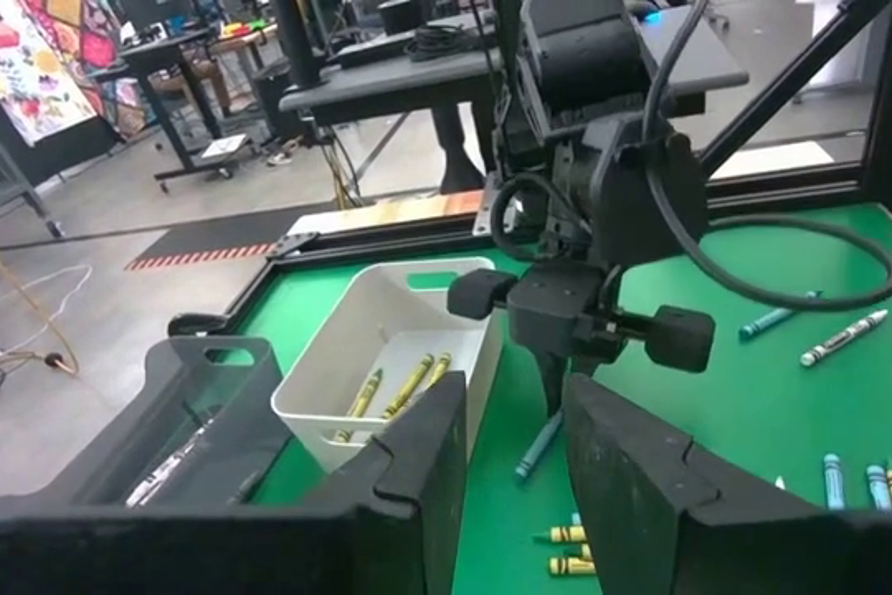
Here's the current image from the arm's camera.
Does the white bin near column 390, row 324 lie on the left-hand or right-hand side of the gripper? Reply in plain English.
To line up with the white bin near column 390, row 324, the gripper must shift left.
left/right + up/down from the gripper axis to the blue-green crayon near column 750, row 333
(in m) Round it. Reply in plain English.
To center the blue-green crayon near column 750, row 333 on the tool axis, the gripper moves 0.22 m to the right and 0.12 m down.
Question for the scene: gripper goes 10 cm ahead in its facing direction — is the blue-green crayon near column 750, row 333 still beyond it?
Yes
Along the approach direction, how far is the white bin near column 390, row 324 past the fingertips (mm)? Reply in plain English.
The forward distance from the fingertips along the gripper's axis to the white bin near column 390, row 324 is 401 mm.
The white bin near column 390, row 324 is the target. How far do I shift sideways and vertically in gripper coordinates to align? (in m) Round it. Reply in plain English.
In gripper coordinates, pointing the fingers straight at the white bin near column 390, row 324 calls for a shift of 0.09 m to the left and 0.15 m down.
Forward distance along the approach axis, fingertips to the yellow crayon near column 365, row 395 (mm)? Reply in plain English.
Only counting the approach direction, the yellow crayon near column 365, row 395 is forward of the fingertip plane by 320 mm.
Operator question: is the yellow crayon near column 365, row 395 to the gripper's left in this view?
Yes
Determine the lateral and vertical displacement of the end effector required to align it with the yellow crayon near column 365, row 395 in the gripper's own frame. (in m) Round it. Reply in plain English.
The sideways and vertical offset from the gripper's axis to the yellow crayon near column 365, row 395 is 0.10 m to the left and 0.18 m down.
